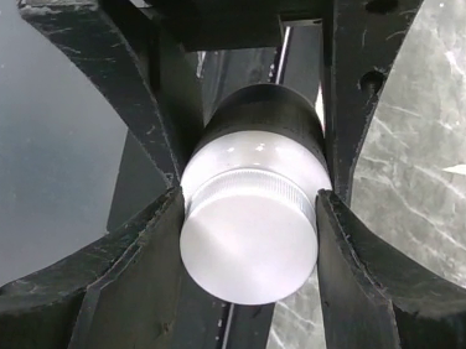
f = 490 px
(1) The distance from the gripper fingertips to the white cap is what? (Unit: centimetres) Reply in plain English.
Solution: The distance from the fingertips to the white cap is 1.8 centimeters.
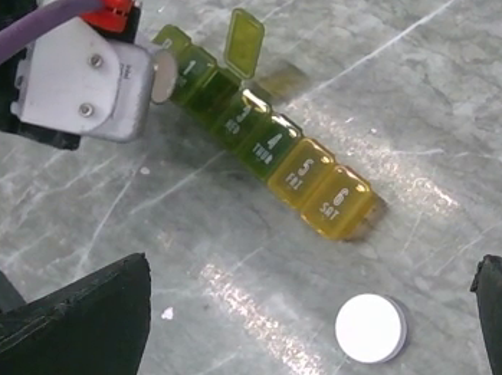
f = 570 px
(2) The distance from the gripper fingertips to the round white cap at pixel column 370, row 321 is what? (Unit: centimetres) Reply in plain English.
Solution: The distance from the fingertips to the round white cap at pixel column 370, row 321 is 18.1 centimeters.
